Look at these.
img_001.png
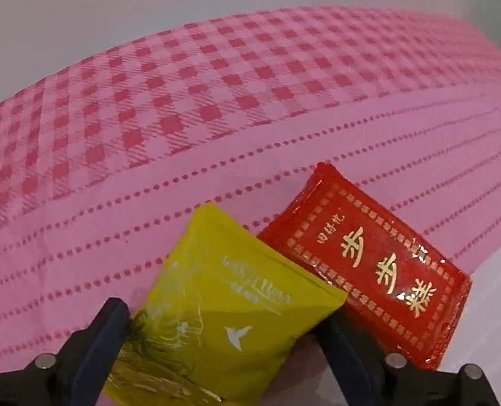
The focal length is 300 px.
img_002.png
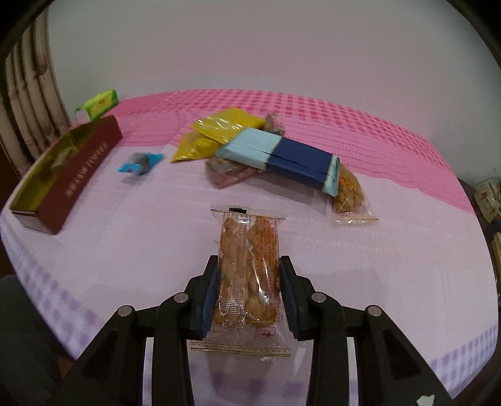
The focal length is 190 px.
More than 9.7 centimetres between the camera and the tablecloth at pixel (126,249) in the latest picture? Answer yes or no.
yes
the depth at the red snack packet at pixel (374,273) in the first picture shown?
The red snack packet at pixel (374,273) in the first picture shown sits about 10.7 centimetres away.
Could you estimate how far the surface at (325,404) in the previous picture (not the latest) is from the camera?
Roughly 9.3 centimetres from the viewpoint.
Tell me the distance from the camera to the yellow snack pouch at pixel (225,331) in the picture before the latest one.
It's roughly 9.1 centimetres from the lens.
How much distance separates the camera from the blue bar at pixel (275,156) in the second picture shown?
It's roughly 18.1 centimetres from the lens.
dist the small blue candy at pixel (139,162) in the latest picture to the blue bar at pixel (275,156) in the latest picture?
Straight line: 16.2 centimetres.
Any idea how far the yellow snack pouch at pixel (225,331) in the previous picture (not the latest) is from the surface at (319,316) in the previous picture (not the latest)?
Roughly 3.2 centimetres in a straight line.
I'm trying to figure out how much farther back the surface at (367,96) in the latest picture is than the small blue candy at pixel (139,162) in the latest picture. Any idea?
15.2 centimetres.
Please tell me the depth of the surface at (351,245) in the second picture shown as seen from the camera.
16.2 centimetres.
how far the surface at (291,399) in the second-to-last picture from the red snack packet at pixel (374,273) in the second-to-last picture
Around 5.9 centimetres.
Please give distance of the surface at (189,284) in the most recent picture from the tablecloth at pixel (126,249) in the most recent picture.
Roughly 11.6 centimetres.
